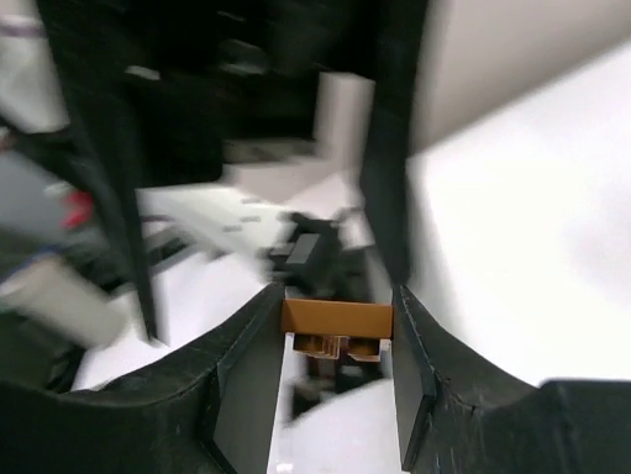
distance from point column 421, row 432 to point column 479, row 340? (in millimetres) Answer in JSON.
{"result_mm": 422}

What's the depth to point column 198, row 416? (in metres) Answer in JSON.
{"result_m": 0.068}

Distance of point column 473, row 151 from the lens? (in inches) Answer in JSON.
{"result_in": 25.4}

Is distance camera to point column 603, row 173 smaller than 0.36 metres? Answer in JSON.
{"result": false}

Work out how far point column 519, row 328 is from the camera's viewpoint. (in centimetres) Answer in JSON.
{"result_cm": 44.3}

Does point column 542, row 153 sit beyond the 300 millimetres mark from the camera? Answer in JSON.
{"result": true}

